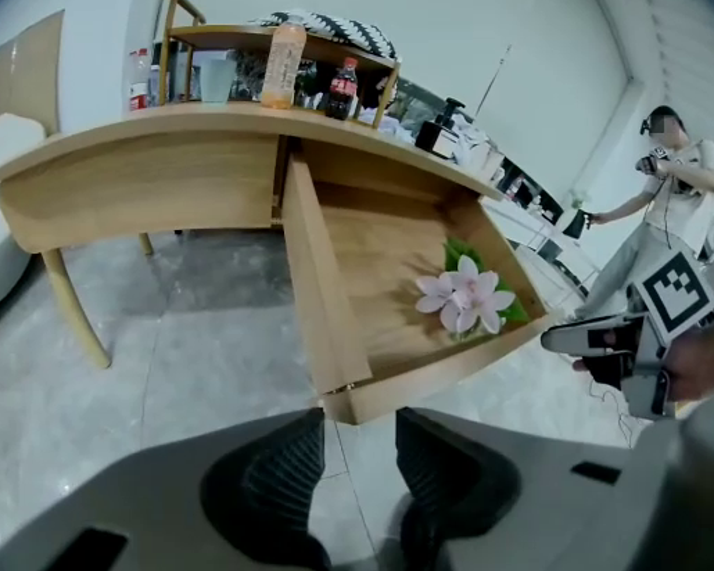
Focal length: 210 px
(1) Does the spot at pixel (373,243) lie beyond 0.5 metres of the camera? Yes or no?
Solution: no
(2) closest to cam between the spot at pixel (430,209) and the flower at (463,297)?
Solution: the flower at (463,297)
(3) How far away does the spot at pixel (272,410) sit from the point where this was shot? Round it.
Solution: 0.37 metres
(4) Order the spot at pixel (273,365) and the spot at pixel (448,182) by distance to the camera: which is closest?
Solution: the spot at pixel (448,182)
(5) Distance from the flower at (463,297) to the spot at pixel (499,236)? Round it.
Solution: 0.20 metres
